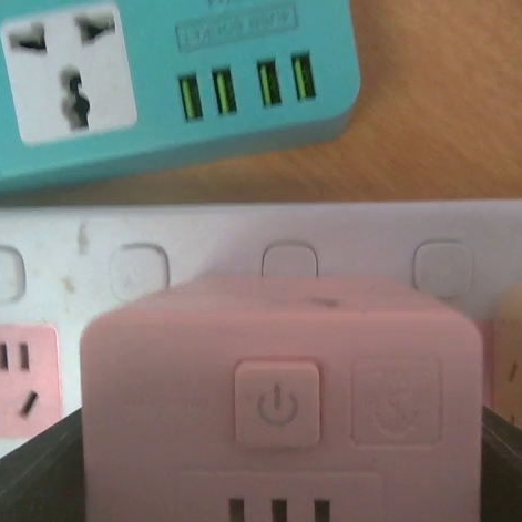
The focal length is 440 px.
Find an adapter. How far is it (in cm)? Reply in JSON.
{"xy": [255, 403], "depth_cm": 6.2}
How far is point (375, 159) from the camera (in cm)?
14.7
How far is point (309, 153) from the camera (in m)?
0.15
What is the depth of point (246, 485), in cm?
6.3
